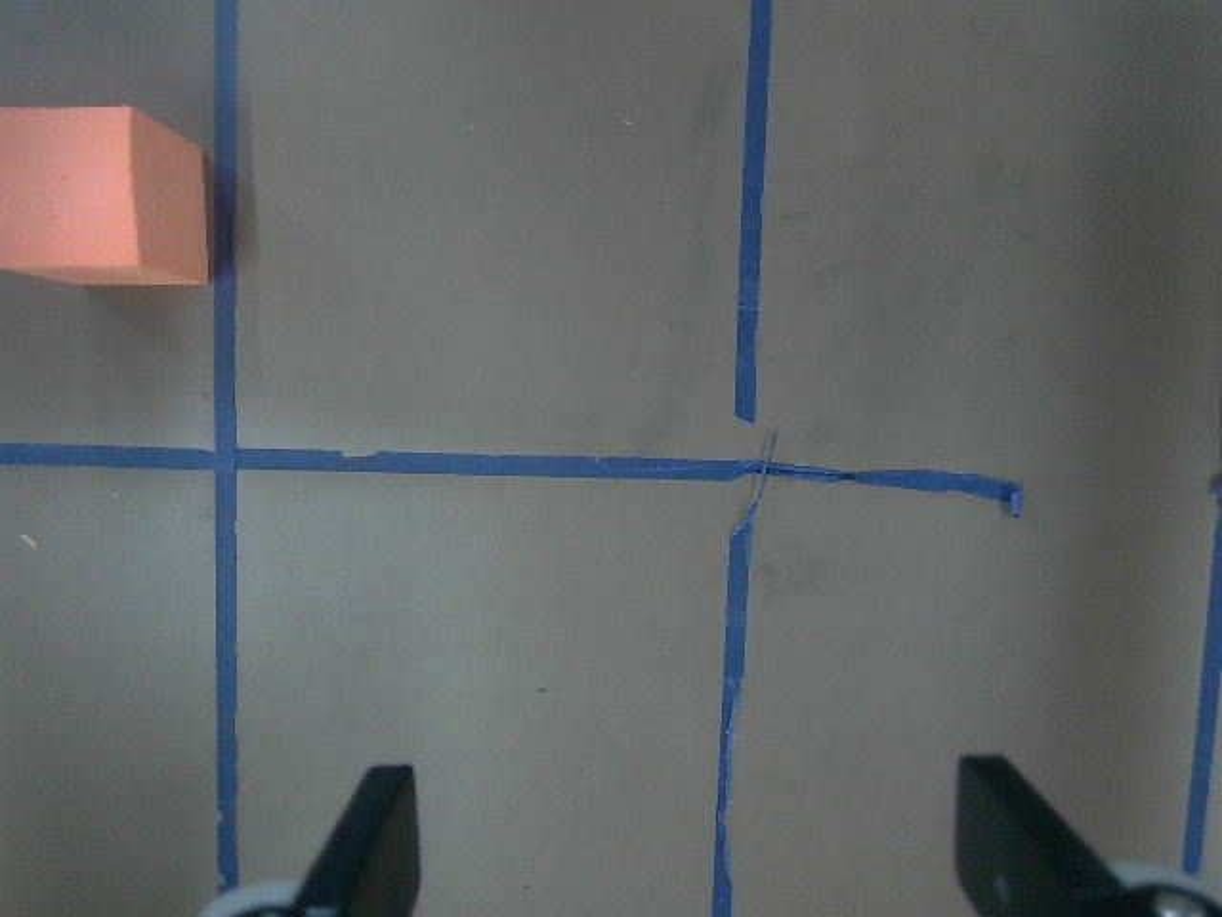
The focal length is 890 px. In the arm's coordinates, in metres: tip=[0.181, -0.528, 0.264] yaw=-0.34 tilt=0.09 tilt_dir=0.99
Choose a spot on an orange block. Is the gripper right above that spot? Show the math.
Orange block: pixel (100, 182)
Where the gripper would land: (630, 567)
Error right in the image ≈ -0.210 m
Error up in the image ≈ 0.167 m
Image right, in the arm's axes = (cos(yaw), sin(yaw)) = (cos(-0.34), sin(-0.34)) = (0.943, -0.333)
Image up, in the arm's axes = (-sin(yaw), cos(yaw)) = (0.333, 0.943)
Move = error right · image right + error up · image up = -0.210 · (0.943, -0.333) + 0.167 · (0.333, 0.943) = (-0.142, 0.227) m
New position = tip + move = (0.181, -0.528) + (-0.142, 0.227) = (0.039, -0.301) m
Distance to move = √((-0.142)² + 0.227²) = 0.268 m
Lined up (within 0.02 m)? 0.268 ≥ 0.02, so no
